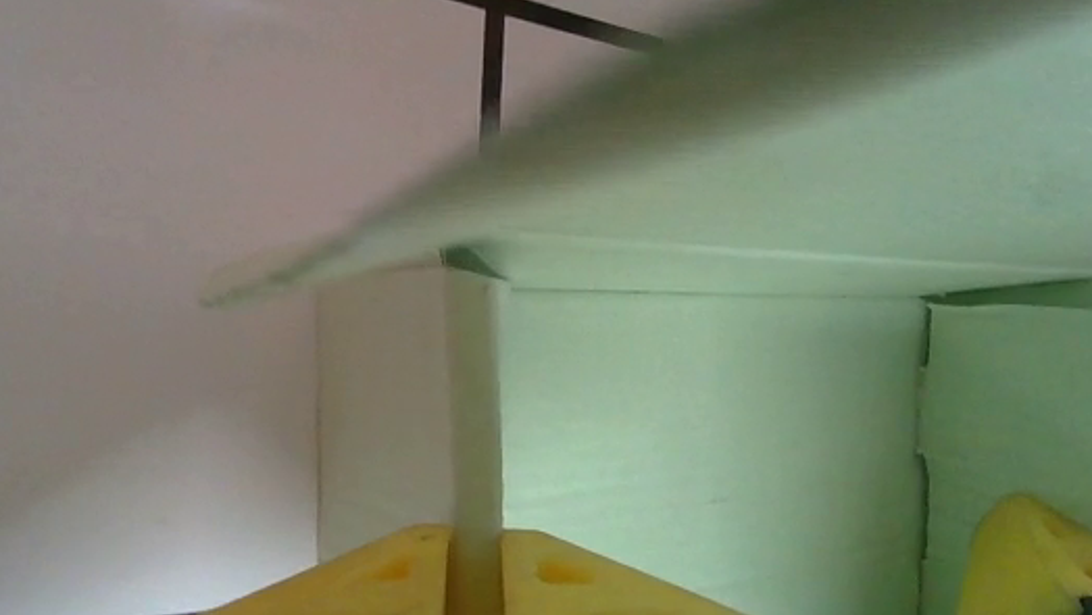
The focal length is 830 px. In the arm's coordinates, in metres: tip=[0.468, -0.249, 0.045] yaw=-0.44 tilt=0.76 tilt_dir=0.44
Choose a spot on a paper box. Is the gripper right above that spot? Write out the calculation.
Paper box: pixel (678, 332)
Going straight down, the gripper lands at: (363, 523)
Error right in the picture ≈ 0.065 m
Error up in the picture ≈ 0.028 m
Picture right, in the arm's axes = (cos(yaw), sin(yaw)) = (cos(-0.44), sin(-0.44)) = (0.905, -0.426)
Picture up, in the arm's axes = (-sin(yaw), cos(yaw)) = (0.426, 0.905)
Move = error right * picture right + error up * picture up = 0.065 * (0.905, -0.426) + 0.028 * (0.426, 0.905) = (0.071, -0.002) m
New position = tip + move = (0.468, -0.249) + (0.071, -0.002) = (0.539, -0.251) m
Length of the move = sqrt(0.071^2 + (-0.002)^2) = 0.071 m
Lined up (within 0.02 m)? 0.071 >= 0.02, so no
